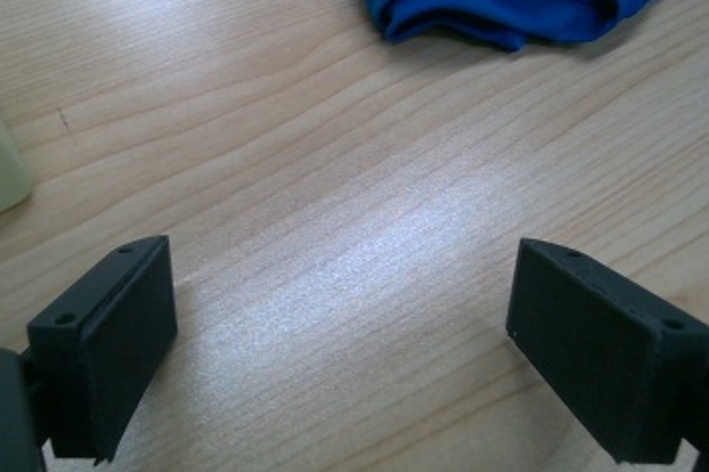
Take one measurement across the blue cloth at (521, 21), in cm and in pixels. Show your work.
True size ≈ 8.0 cm
Edges: (375, 21), (616, 21)
Size in pixels = 616 - 375 = 241 px
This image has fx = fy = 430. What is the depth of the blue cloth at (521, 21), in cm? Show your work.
Depth = focal length * true size / size in pixels = 430 * 8.0 / 241 = 14.3 cm
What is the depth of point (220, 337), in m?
0.104
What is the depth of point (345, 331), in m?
0.106
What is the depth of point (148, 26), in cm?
15.6
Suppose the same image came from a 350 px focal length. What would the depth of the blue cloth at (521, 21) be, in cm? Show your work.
Depth = focal length * true size / size in pixels = 350 * 8.0 / 241 = 11.6 cm
